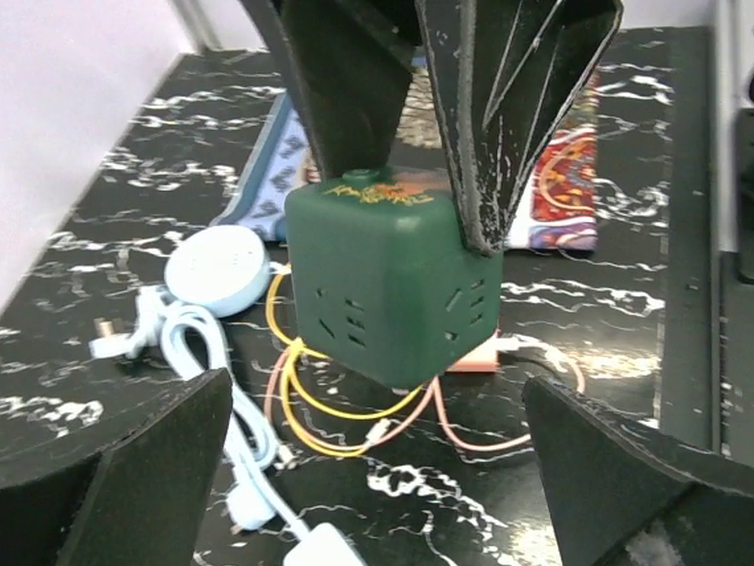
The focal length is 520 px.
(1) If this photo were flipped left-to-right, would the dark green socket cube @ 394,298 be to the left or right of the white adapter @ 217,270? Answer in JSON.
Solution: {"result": "left"}
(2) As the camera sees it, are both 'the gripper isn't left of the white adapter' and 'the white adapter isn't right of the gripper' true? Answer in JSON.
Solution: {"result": "yes"}
